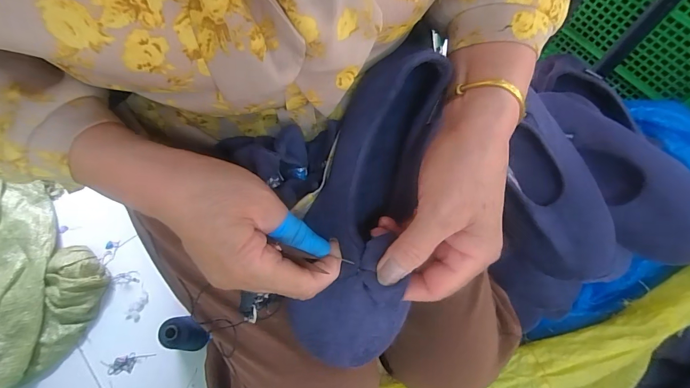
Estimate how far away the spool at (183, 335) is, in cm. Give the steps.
Edges: (157, 334), (208, 334)
Actual size across the view ≈ 9.3 cm
Apparent size = 208 - 157 = 51 px
Focal length ≈ 360 px
Depth = focal length × actual size / apparent size = 360 × 9.3 / 51 = 65.6 cm
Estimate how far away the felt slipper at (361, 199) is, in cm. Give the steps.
Edges: (397, 48), (337, 366)
Actual size across the view ≈ 23.9 cm
Apparent size = √((397 - 337)² + (366 - 48)²) = 324 px
Depth = focal length × actual size / apparent size = 360 × 23.9 / 324 = 26.6 cm
